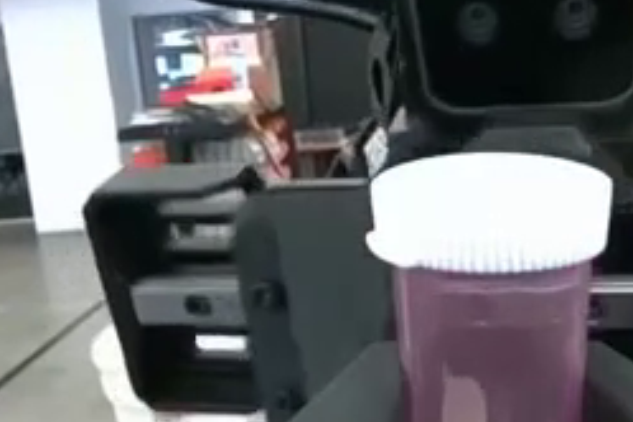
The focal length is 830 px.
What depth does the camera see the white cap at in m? 0.085 m.
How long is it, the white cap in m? 0.025 m.
